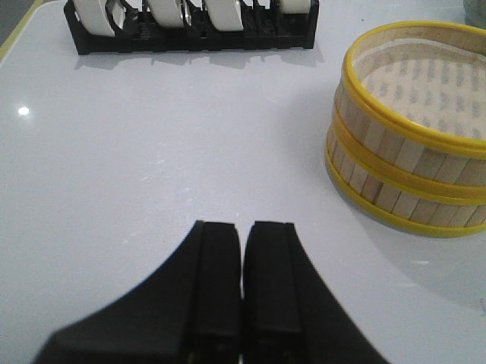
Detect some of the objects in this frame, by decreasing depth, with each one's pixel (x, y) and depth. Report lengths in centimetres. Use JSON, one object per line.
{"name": "black dish rack", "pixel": [263, 28], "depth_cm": 64.9}
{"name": "round bamboo steamer basket", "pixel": [406, 141], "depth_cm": 32.9}

